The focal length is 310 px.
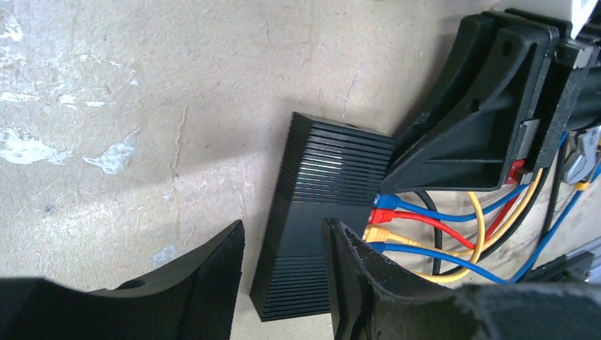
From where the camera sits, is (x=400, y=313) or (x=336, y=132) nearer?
(x=400, y=313)

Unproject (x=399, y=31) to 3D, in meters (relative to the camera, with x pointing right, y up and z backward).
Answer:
(0.065, 0.097, -0.208)

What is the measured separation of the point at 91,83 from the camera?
0.143m

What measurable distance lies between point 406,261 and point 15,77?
1.011 feet

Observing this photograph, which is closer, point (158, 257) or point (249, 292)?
point (158, 257)

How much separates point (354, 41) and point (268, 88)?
0.214 feet

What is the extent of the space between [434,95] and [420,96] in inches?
1.10

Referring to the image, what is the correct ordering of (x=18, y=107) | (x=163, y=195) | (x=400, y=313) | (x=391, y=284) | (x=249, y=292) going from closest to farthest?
(x=400, y=313), (x=391, y=284), (x=18, y=107), (x=163, y=195), (x=249, y=292)

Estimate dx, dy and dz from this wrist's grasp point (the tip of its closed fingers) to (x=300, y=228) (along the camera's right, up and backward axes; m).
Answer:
(0.005, -0.011, -0.042)

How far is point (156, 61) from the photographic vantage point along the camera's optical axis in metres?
0.152

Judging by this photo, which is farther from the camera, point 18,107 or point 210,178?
point 210,178

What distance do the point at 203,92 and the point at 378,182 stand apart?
0.408 ft

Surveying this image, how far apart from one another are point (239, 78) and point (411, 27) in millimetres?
128

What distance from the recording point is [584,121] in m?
0.186

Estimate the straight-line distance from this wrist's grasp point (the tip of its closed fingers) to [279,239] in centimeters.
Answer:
4.5

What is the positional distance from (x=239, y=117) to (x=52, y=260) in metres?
0.126

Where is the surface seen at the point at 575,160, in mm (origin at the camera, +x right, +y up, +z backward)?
(324, 15, -360)

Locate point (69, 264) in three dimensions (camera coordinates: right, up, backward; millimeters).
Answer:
(-129, -50, -165)

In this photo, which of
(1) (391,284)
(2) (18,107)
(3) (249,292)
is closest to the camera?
(1) (391,284)

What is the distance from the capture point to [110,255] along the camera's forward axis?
0.173 meters

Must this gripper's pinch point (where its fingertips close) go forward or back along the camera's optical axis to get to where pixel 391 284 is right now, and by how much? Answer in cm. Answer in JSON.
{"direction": "back", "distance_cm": 7.3}

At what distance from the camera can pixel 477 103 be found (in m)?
0.178

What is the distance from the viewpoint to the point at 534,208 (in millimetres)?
377

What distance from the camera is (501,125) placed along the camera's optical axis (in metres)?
0.185

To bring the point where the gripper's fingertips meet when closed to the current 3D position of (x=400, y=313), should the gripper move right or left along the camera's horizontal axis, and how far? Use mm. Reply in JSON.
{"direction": "right", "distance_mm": 24}

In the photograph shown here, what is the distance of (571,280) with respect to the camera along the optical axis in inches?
18.00

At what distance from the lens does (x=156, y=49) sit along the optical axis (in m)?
0.150
